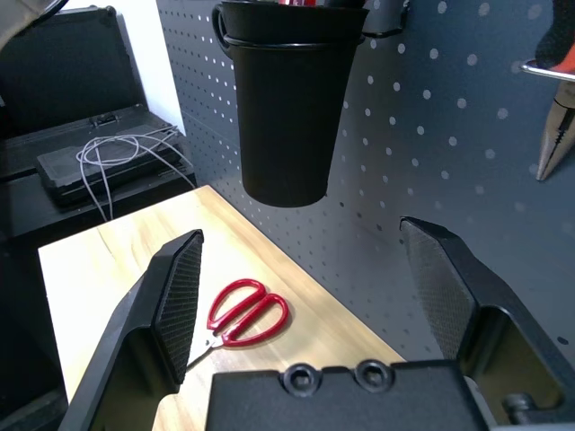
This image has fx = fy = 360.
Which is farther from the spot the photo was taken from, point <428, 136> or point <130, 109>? Point <130, 109>.
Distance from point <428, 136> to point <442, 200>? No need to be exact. 2 inches.
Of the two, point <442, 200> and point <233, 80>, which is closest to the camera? Point <442, 200>.
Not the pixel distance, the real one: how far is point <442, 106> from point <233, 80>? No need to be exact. 10 inches.
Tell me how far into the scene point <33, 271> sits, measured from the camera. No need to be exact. 26 inches.
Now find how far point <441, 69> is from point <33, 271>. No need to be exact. 29 inches.
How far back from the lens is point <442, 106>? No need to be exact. 9 inches.
